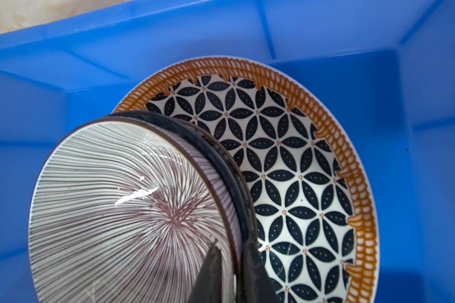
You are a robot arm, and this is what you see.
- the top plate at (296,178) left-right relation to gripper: right
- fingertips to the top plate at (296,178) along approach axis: 0.066 meters
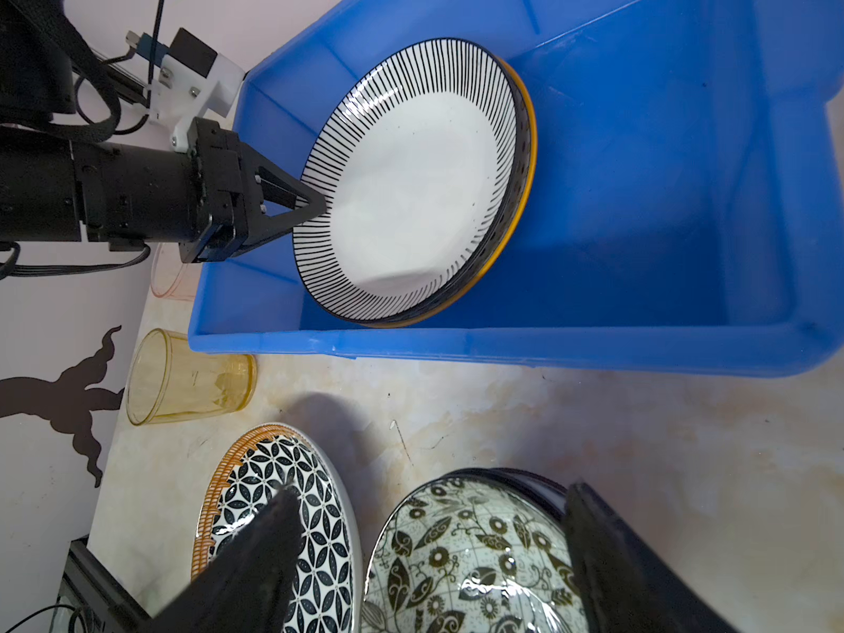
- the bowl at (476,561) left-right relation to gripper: right
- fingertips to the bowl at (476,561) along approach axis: 0.039 meters
